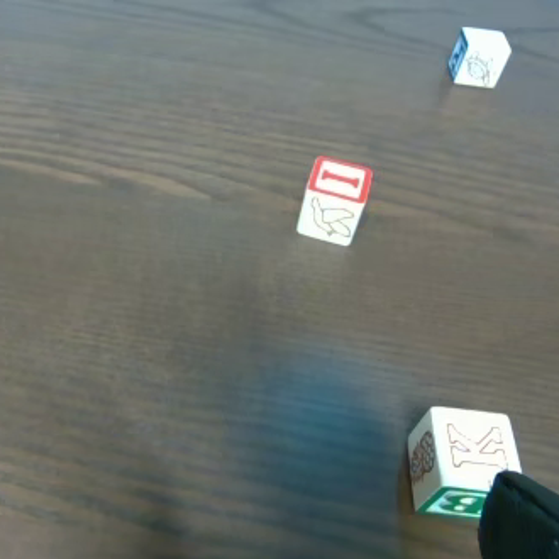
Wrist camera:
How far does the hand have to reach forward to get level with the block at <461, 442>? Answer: 0.084 m.
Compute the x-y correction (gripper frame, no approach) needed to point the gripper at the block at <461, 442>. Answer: 0.085 m to the right / 0.058 m down.
